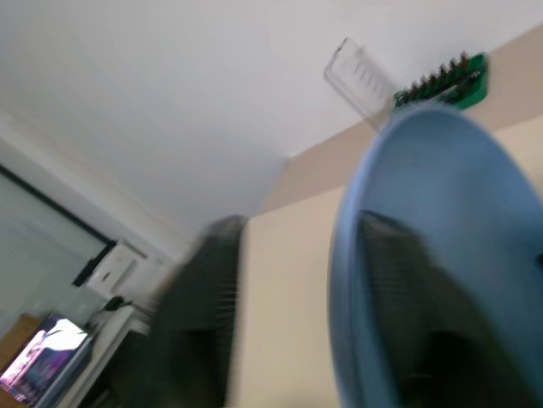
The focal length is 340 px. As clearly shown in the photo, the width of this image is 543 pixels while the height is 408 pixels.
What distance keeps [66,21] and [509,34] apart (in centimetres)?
92.5

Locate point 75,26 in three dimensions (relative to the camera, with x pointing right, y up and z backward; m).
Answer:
(-0.480, 0.435, -0.811)

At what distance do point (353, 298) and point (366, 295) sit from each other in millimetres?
12

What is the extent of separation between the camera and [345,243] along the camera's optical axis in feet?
0.299

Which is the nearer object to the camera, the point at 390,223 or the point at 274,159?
the point at 390,223

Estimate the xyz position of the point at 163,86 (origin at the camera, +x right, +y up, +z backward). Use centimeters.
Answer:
(-27.3, 29.7, -84.9)

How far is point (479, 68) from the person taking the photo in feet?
1.545

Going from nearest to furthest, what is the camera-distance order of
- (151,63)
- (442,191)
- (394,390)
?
(394,390) < (442,191) < (151,63)

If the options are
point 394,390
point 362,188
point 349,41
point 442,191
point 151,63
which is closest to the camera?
point 394,390

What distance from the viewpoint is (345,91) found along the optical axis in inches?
23.39

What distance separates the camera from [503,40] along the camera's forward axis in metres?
0.495

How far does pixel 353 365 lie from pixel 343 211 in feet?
0.134

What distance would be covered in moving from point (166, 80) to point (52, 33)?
33.1 centimetres

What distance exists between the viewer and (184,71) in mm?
796

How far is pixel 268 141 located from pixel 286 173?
0.095 m

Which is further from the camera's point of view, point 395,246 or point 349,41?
point 349,41

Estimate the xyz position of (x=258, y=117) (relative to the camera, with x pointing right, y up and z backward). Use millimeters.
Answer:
(-31, 208, -815)

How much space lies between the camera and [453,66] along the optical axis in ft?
1.643

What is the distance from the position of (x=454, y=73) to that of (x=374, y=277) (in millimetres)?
525

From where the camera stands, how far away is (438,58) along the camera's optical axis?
551 millimetres

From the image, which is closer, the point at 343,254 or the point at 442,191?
the point at 343,254

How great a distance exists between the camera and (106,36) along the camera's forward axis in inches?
31.56

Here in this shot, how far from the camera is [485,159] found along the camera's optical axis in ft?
0.551
